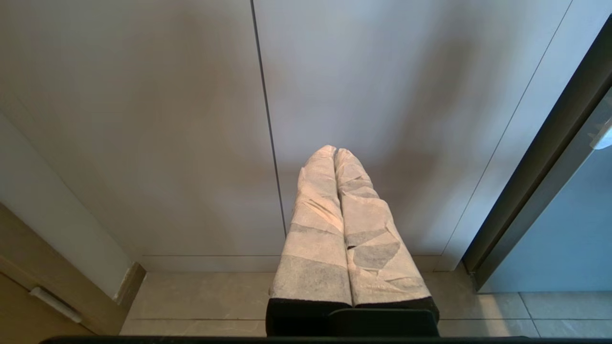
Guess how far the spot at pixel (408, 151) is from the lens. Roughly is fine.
Depth: 64 centimetres.
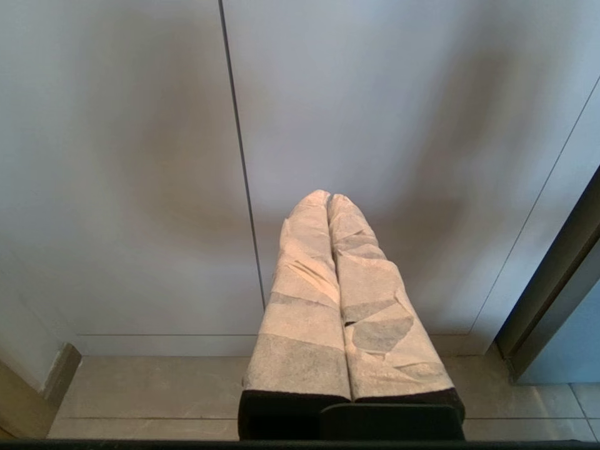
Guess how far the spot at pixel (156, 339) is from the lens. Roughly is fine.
Depth: 92 centimetres.
